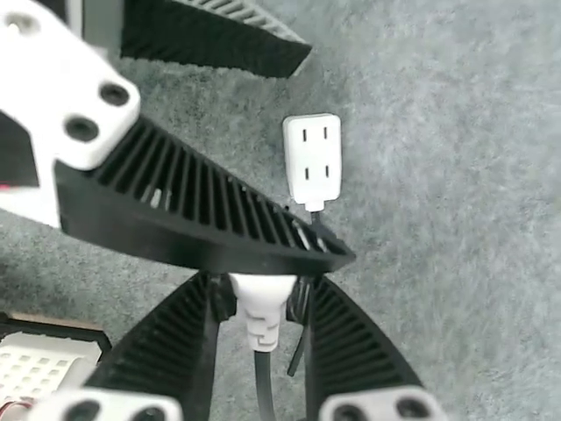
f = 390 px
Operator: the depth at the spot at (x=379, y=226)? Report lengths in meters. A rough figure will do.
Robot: around 0.26 meters
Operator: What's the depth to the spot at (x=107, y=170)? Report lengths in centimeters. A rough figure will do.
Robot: around 7 centimeters
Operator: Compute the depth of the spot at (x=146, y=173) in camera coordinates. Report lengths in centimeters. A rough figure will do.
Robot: around 8 centimeters
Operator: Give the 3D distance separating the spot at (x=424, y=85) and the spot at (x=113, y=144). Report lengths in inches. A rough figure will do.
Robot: around 8 inches
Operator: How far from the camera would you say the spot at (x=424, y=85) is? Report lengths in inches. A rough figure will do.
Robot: around 9 inches
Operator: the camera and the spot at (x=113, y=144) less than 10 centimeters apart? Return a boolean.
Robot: true
